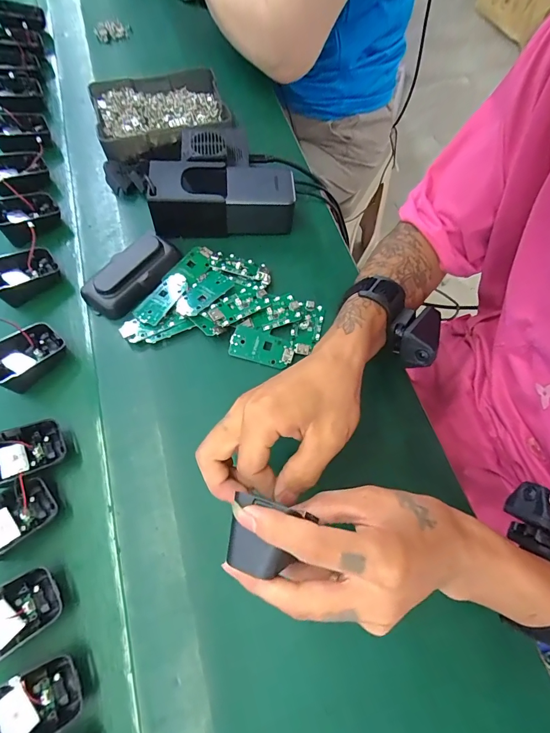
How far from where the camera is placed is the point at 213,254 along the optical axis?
41.3cm

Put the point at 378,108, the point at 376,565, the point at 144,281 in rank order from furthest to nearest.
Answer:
the point at 378,108
the point at 144,281
the point at 376,565

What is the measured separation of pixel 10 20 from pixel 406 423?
813mm

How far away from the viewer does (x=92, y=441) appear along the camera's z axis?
1.149 feet

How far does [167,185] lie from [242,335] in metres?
0.177

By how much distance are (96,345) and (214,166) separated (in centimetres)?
23.1

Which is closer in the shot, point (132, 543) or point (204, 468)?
point (204, 468)

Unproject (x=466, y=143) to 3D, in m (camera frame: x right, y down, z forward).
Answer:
(0.171, -0.200, 0.330)

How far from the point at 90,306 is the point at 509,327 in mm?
415

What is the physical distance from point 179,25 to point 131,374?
712 millimetres

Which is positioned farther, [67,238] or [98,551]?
[67,238]

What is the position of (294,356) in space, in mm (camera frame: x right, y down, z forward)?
(20, -10, 370)

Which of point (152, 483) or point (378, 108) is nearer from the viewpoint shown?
point (152, 483)

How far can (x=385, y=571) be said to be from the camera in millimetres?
184

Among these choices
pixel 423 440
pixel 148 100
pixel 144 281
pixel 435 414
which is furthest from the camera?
pixel 148 100

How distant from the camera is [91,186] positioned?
461 millimetres

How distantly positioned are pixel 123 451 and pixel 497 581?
0.982ft

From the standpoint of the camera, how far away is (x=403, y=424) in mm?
347

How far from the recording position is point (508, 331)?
342 mm

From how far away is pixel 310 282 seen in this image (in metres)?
0.409

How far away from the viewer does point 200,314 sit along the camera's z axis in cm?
37.7

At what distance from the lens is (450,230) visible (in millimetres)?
354

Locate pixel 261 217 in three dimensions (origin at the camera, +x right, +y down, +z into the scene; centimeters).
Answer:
(-1.5, -16.6, 41.4)
